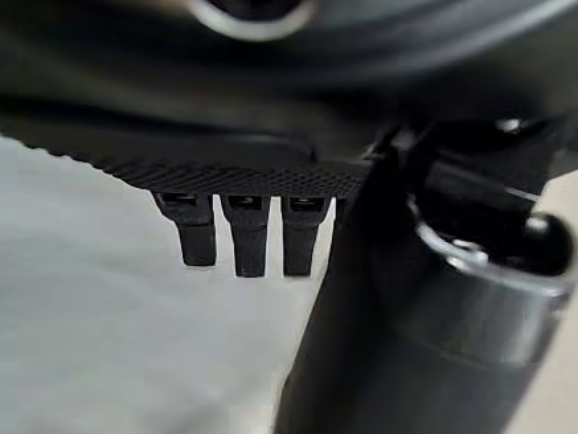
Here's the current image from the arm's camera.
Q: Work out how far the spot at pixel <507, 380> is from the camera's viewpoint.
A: 6.7 centimeters
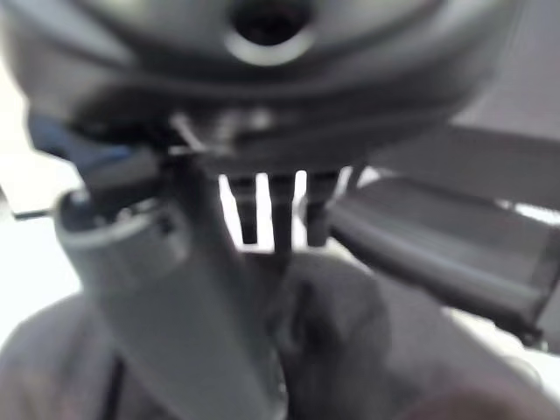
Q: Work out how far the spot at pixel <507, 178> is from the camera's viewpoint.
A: 38.6 centimeters
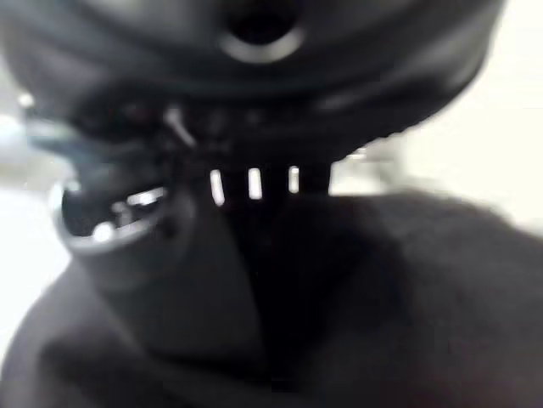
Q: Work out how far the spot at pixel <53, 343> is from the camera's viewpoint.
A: 7.3 centimeters
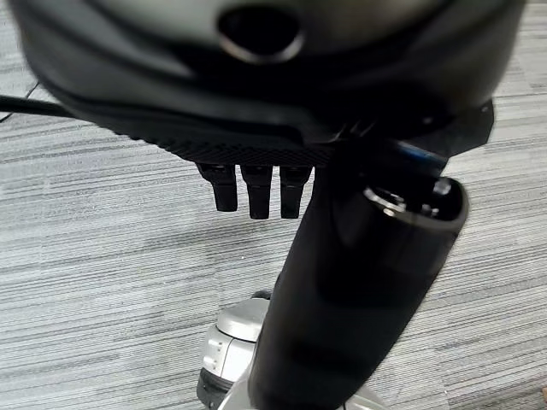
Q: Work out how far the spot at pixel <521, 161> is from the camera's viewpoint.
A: 69.7 centimeters
